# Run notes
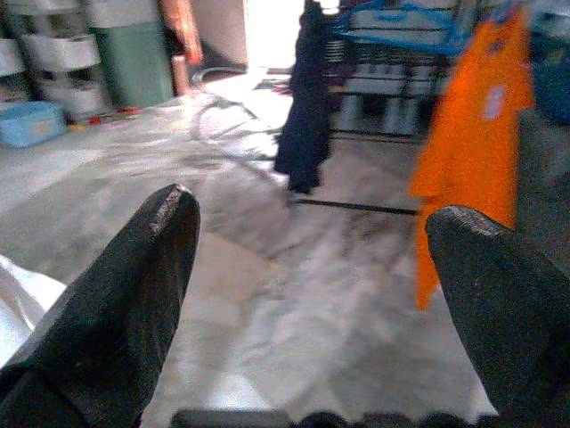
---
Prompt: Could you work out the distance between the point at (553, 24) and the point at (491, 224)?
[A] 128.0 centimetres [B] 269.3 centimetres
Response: [A] 128.0 centimetres

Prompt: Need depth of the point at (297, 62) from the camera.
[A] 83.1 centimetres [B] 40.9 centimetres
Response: [A] 83.1 centimetres

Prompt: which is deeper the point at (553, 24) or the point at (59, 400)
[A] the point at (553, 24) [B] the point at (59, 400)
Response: [A] the point at (553, 24)

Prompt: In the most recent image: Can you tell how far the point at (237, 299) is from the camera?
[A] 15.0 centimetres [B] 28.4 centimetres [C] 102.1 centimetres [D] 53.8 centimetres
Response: [C] 102.1 centimetres

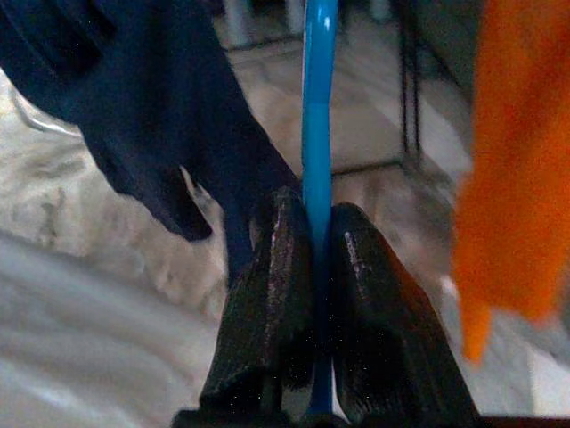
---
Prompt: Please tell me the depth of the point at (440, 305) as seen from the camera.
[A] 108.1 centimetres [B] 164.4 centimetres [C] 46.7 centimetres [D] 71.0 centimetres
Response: [D] 71.0 centimetres

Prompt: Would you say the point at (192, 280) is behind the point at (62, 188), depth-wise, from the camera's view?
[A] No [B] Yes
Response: [A] No

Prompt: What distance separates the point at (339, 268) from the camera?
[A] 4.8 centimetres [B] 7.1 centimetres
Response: [B] 7.1 centimetres

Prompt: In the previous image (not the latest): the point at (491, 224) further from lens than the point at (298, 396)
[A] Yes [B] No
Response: [B] No

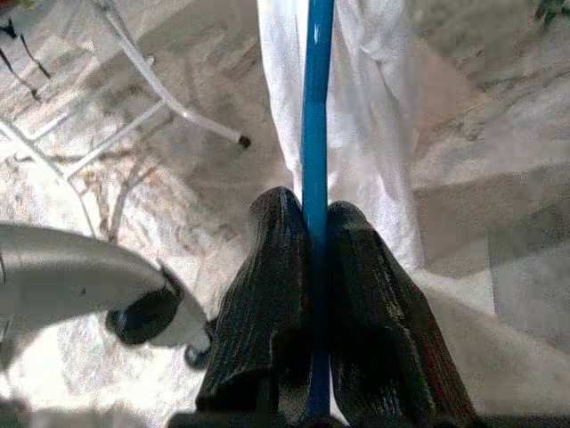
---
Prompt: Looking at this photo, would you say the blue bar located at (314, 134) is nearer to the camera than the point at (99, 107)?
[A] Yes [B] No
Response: [A] Yes

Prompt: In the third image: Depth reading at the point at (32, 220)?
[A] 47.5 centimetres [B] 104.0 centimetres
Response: [B] 104.0 centimetres

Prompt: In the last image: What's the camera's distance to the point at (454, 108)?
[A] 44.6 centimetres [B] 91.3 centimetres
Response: [B] 91.3 centimetres

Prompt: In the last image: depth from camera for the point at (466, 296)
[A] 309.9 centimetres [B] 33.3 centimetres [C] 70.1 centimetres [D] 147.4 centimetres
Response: [C] 70.1 centimetres

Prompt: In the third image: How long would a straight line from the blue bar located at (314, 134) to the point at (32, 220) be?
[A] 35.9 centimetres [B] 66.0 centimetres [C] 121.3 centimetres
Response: [C] 121.3 centimetres

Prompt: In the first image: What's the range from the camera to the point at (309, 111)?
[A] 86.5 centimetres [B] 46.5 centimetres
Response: [A] 86.5 centimetres

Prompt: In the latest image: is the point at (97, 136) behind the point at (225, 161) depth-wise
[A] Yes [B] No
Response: [A] Yes

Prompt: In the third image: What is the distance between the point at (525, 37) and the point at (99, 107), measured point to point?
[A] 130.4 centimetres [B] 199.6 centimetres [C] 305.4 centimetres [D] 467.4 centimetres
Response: [A] 130.4 centimetres

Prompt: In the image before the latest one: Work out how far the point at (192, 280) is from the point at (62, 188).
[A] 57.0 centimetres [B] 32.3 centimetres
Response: [A] 57.0 centimetres

